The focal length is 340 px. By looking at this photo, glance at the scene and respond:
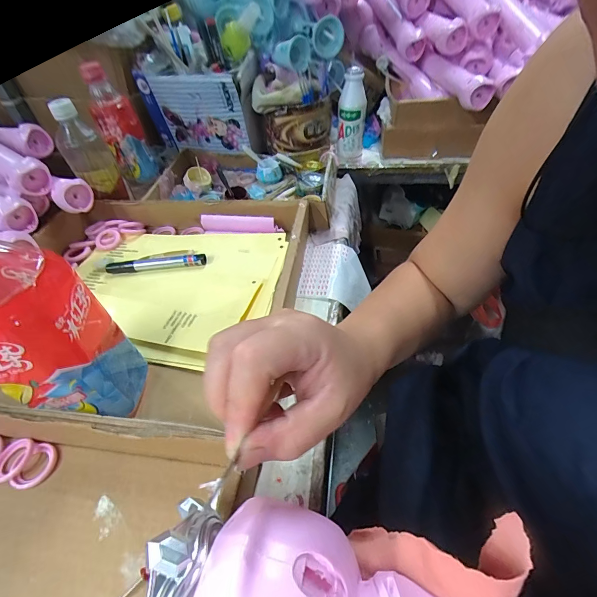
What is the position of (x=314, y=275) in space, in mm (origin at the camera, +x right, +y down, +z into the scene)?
(21, -31, 455)

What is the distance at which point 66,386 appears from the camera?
0.852ft

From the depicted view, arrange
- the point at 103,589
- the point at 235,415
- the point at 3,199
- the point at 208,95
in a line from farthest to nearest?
the point at 208,95 → the point at 3,199 → the point at 103,589 → the point at 235,415

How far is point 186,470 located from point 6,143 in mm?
565

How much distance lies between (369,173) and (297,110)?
180 millimetres

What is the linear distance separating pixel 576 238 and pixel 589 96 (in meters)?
0.068

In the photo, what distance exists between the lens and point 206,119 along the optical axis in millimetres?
590

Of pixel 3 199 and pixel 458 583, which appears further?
pixel 3 199

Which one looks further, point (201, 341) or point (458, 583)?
point (201, 341)

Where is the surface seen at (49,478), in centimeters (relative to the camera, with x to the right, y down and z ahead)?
(-21.6, 15.6, 29.1)

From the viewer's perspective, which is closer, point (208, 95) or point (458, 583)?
point (458, 583)

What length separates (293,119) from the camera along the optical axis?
59.5 centimetres

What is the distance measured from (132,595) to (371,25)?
0.954 meters

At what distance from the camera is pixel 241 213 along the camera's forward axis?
19.57 inches

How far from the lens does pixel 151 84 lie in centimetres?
53.4

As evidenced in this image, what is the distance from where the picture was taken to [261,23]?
0.561m

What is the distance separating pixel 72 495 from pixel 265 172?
0.530 m

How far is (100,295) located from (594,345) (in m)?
0.483

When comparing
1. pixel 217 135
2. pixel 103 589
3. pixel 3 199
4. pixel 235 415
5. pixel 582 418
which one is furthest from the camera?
pixel 217 135

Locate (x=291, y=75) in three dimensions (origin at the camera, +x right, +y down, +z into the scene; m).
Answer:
(-0.013, -0.387, 0.591)

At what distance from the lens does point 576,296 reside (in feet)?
0.627

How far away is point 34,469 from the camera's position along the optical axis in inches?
11.66

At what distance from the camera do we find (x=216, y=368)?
0.160 m
